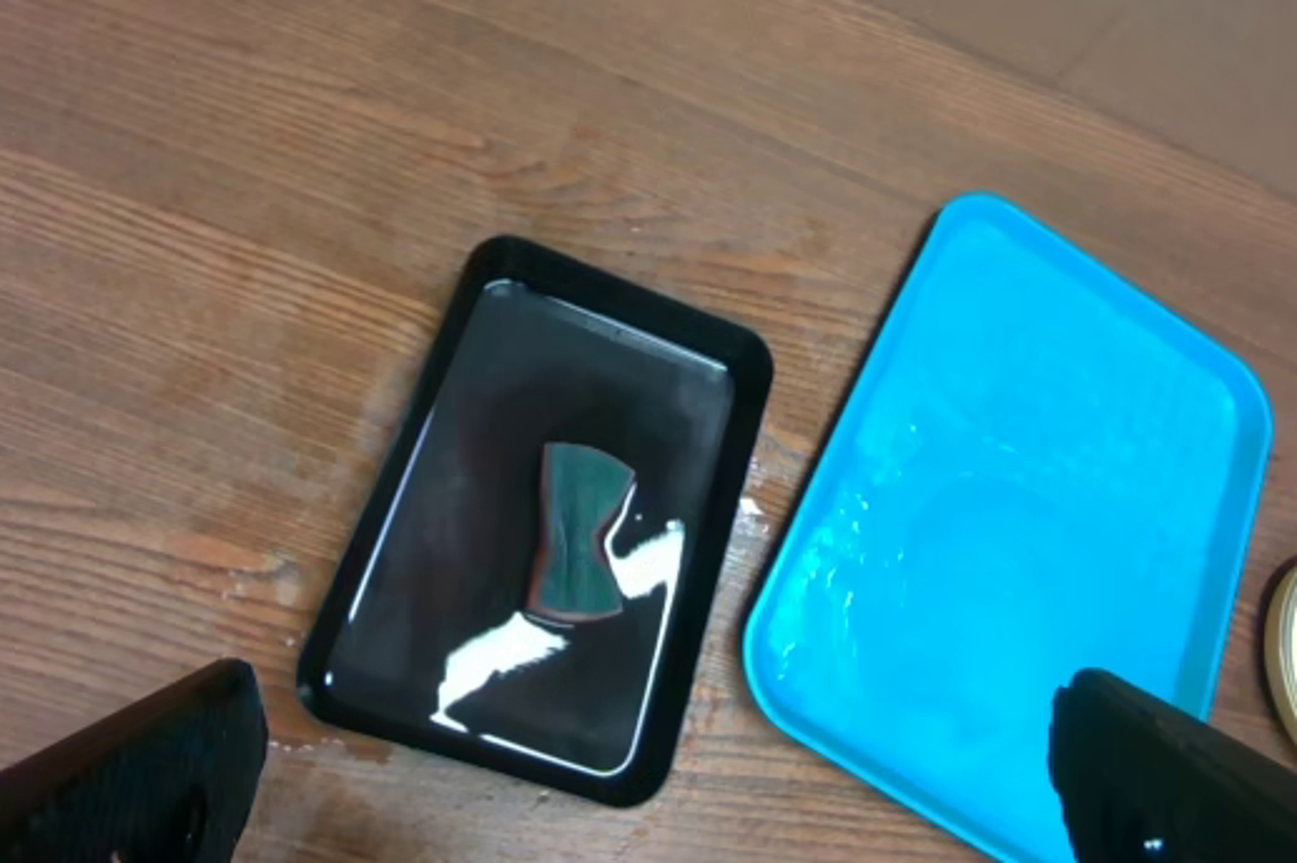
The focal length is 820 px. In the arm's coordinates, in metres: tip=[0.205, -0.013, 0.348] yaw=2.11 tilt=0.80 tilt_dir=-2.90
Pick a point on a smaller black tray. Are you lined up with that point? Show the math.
Smaller black tray: at (575, 362)
Going straight down, the gripper lands at: (458, 676)
Gap right in the image ~ 0.055 m
Gap up in the image ~ 0.179 m
Image right, in the arm's axes = (cos(yaw), sin(yaw)) = (cos(2.11), sin(2.11)) = (-0.513, 0.858)
Image up, in the arm's axes = (-sin(yaw), cos(yaw)) = (-0.858, -0.513)
Move = gap right * image right + gap up * image up = 0.055 * (-0.513, 0.858) + 0.179 * (-0.858, -0.513) = (-0.182, -0.045) m
Target = tip + move = (0.205, -0.013) + (-0.182, -0.045) = (0.023, -0.058) m
Length of the move = sqrt((-0.182)**2 + (-0.045)**2) = 0.187 m
Lined up (within 0.02 m)? 0.187 >= 0.02, so no
